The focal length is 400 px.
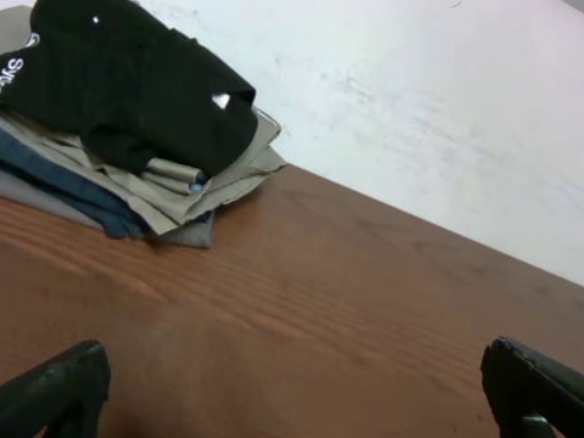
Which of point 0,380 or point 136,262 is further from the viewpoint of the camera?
point 136,262

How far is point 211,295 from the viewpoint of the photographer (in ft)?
1.093

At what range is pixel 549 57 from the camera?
0.529 meters

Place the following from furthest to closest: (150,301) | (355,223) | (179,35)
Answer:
1. (355,223)
2. (179,35)
3. (150,301)

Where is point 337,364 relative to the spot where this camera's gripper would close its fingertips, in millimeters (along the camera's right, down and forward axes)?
(38, 87, 232)

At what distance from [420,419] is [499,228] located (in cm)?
45.3

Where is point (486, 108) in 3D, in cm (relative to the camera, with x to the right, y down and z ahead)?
(28.0, -15.9, 56.4)

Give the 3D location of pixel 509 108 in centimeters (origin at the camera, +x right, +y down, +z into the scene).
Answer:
(31.4, -15.9, 56.3)

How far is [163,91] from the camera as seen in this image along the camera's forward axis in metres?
0.345

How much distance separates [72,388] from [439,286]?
487 mm

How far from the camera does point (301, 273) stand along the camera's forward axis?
408mm

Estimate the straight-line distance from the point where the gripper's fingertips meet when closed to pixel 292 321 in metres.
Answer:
0.257

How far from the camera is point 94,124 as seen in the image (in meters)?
0.308

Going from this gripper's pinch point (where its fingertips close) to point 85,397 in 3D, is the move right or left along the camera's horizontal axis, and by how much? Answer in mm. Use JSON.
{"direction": "left", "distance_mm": 45}

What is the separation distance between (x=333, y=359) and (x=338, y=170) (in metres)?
0.352

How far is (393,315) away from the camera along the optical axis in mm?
413

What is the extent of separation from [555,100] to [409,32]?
0.780ft

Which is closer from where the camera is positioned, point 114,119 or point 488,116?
point 114,119

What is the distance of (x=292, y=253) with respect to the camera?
430mm

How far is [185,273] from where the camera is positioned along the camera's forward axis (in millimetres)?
342

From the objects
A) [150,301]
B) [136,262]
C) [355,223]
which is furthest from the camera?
[355,223]

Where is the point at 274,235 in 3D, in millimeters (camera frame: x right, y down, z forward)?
(-20, 18, 442)

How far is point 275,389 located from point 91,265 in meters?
0.169

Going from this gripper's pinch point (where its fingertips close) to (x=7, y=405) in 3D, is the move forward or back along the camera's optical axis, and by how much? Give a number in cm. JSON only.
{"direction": "back", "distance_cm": 3.0}

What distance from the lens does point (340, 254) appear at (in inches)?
18.42

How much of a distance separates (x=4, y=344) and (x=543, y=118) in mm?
672

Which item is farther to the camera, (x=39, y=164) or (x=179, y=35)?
(x=179, y=35)
